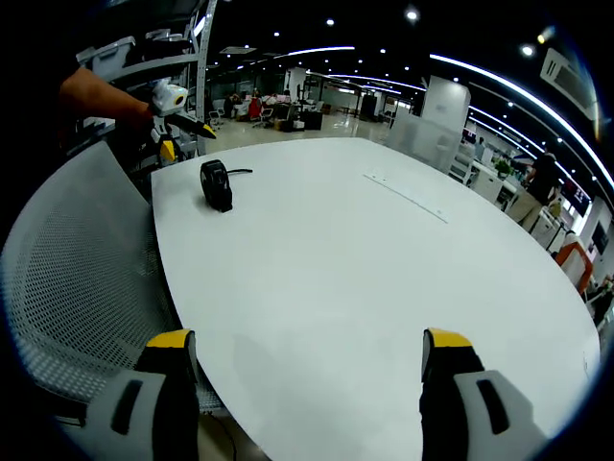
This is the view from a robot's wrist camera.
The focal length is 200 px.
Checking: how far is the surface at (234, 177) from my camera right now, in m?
0.499
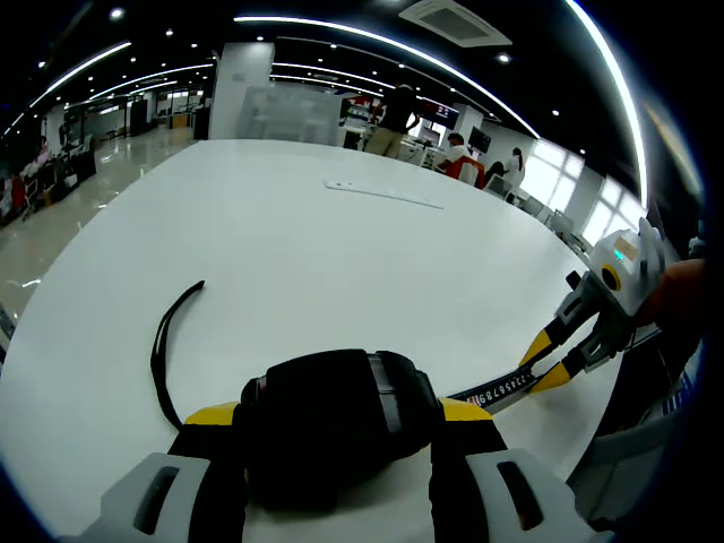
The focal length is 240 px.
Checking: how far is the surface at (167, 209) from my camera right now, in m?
0.275
